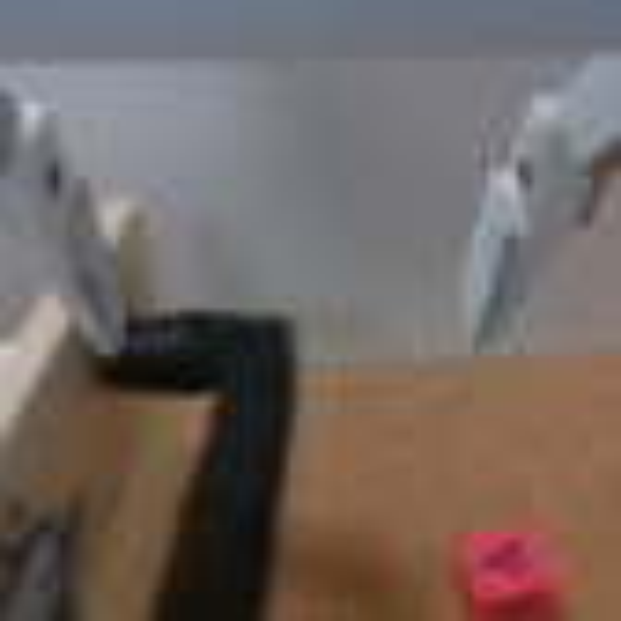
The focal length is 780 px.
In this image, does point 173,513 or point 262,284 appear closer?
point 173,513

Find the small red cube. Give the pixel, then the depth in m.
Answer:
(499, 572), 0.357 m

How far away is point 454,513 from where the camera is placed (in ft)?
1.343

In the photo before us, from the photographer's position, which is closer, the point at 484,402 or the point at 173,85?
the point at 173,85

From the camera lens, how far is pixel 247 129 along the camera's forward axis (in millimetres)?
422

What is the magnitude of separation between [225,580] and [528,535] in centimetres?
21.4

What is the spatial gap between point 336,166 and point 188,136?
83mm

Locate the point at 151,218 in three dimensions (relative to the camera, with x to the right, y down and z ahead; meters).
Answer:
(-0.097, -0.055, 0.456)

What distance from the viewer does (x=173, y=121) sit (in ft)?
1.382

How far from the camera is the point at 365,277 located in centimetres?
47.6

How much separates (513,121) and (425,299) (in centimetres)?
12.2

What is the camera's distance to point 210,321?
0.922ft

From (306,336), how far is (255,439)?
0.262m

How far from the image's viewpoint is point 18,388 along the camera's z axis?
0.783 feet

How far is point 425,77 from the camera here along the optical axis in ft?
1.325

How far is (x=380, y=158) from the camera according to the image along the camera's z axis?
430mm

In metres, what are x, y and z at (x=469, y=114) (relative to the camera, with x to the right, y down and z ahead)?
(0.080, -0.105, 0.414)
